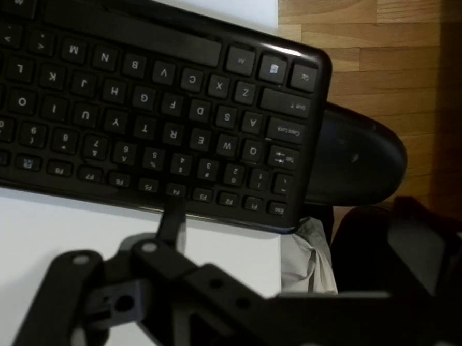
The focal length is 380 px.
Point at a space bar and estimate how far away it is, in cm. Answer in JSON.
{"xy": [72, 15], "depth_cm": 23.4}
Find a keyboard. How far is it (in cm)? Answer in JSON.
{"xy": [72, 91], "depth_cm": 23.9}
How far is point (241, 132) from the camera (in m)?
0.264
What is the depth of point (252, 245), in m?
0.300
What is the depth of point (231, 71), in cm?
25.6
